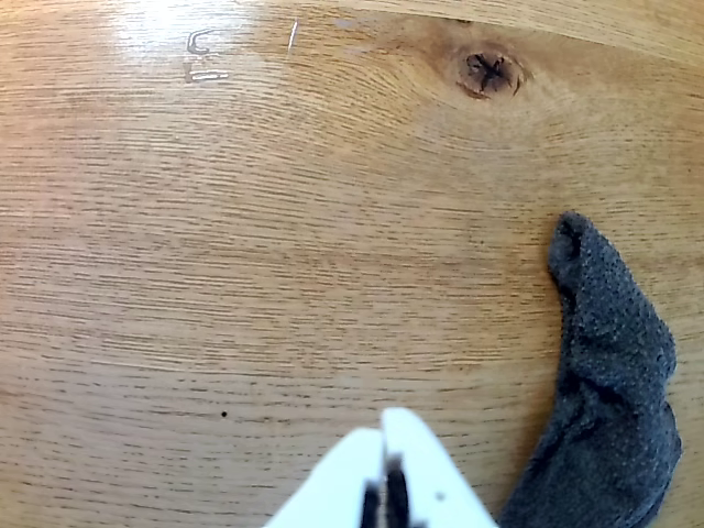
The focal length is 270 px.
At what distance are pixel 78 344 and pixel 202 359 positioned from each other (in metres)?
0.046

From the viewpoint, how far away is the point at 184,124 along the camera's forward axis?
11.5 centimetres

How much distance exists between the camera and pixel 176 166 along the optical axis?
0.367ft

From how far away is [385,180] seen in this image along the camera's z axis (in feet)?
0.390

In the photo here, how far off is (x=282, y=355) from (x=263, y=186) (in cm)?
7.0

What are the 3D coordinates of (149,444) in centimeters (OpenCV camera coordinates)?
(-7.0, 6.5, 9.7)

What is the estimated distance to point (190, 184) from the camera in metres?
0.111

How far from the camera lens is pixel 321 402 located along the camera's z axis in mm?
103

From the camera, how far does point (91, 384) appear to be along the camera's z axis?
0.098 metres

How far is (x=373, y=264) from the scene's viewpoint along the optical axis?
0.113 m

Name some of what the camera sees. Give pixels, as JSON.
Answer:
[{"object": "knot", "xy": [487, 72]}]

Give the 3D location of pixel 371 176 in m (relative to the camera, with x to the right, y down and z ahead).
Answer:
(0.012, -0.038, 0.119)

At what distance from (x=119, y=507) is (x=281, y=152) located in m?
0.146

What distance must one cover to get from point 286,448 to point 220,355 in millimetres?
42

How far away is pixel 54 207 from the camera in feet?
0.345
